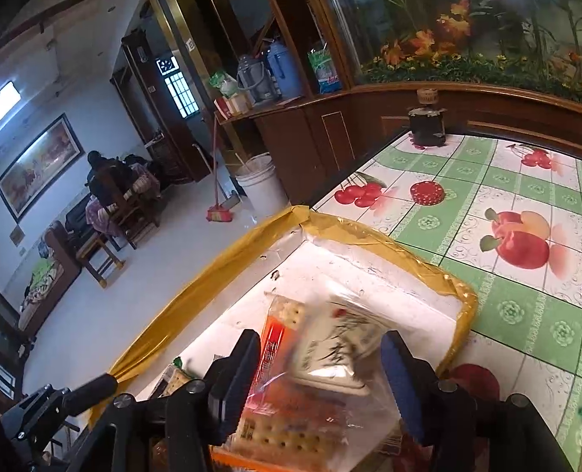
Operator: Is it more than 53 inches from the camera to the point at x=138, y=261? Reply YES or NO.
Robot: YES
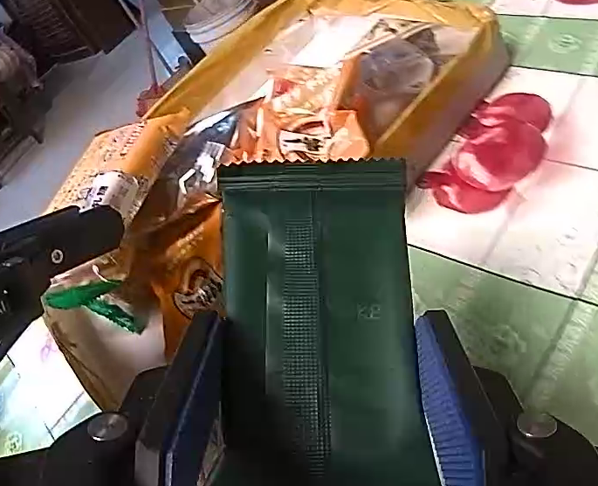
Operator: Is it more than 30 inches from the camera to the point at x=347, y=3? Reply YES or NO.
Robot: NO
